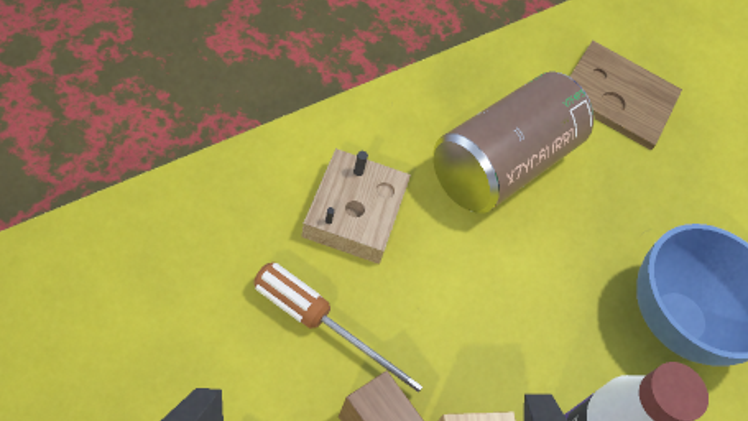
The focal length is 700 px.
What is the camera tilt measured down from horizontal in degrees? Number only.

56

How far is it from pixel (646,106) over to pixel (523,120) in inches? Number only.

7

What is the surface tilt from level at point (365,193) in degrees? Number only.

1

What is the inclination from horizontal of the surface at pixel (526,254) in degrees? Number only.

0

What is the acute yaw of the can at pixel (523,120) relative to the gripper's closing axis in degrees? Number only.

44

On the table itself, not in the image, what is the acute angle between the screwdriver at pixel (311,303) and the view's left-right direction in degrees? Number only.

36

